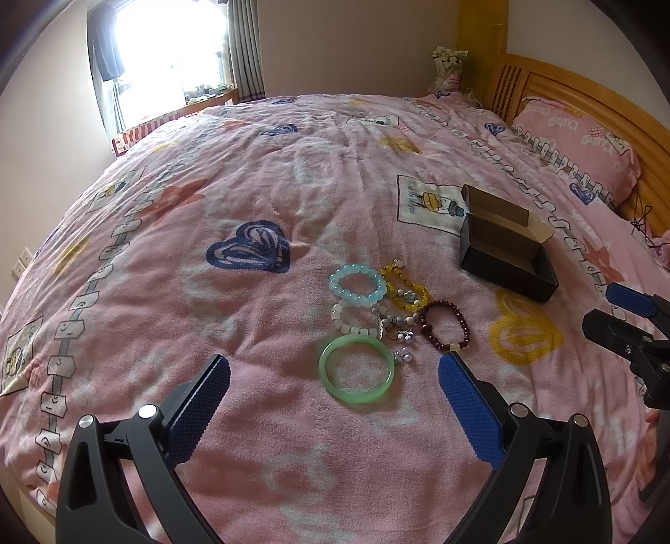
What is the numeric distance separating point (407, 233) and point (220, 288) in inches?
10.43

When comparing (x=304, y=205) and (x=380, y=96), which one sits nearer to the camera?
(x=304, y=205)

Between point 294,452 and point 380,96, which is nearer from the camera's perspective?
point 294,452

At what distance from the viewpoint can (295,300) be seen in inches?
11.55

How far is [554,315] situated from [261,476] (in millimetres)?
401

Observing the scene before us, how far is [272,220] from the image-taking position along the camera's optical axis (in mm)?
382

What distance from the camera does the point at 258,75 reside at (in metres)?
1.676

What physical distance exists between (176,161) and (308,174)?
17.18 inches

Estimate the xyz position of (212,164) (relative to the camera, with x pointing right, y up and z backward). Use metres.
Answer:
(-0.302, 0.308, -0.538)

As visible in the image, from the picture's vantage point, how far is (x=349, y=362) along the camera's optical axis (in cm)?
24.6

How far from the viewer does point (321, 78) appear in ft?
4.617

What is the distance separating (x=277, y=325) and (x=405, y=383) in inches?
5.71

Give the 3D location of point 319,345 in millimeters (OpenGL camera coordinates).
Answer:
(-14, -58, -258)

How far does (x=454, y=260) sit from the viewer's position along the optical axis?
0.325 meters

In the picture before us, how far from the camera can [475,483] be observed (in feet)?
0.505

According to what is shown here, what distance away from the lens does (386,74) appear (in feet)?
4.410

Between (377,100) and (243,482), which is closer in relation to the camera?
(243,482)

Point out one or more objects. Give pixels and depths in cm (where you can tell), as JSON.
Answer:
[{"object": "green bangle", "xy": [356, 368]}, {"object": "pink bedspread", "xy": [251, 176], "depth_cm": 48.3}]
